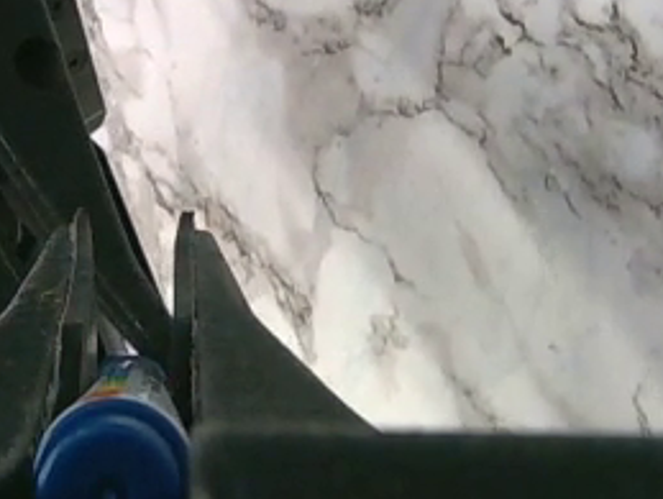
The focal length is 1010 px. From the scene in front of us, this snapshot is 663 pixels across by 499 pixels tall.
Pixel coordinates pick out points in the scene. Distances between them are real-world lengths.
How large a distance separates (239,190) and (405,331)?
0.10m

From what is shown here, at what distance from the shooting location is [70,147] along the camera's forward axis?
6.52 inches

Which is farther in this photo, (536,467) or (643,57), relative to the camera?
(643,57)

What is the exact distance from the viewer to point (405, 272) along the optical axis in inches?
11.32

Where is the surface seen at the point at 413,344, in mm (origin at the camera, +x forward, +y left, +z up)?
(286, -21, -25)

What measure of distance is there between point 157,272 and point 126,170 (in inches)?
12.73

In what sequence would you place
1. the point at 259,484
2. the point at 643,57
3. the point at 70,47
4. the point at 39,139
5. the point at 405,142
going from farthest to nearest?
1. the point at 405,142
2. the point at 643,57
3. the point at 70,47
4. the point at 39,139
5. the point at 259,484

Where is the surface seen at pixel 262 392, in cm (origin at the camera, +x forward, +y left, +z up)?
(8.6, 0.6, -1.2)

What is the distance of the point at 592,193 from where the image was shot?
0.774 feet

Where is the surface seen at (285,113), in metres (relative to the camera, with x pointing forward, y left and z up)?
(0.331, 0.015, 0.045)

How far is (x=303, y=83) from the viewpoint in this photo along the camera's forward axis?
1.059 ft

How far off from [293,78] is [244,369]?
24.7 centimetres

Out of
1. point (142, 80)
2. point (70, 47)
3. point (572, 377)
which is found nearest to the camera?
point (70, 47)

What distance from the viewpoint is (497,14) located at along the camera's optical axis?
25.5 centimetres

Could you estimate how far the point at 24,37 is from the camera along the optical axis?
0.508 ft

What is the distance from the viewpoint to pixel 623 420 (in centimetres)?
23.3

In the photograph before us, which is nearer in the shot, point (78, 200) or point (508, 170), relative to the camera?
point (78, 200)

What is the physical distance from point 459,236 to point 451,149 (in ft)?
0.07

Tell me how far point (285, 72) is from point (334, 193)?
47 millimetres

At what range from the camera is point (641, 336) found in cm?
22.8

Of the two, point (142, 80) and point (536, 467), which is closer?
point (536, 467)

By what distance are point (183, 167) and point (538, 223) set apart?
17.9cm

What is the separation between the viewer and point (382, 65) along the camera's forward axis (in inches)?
11.48
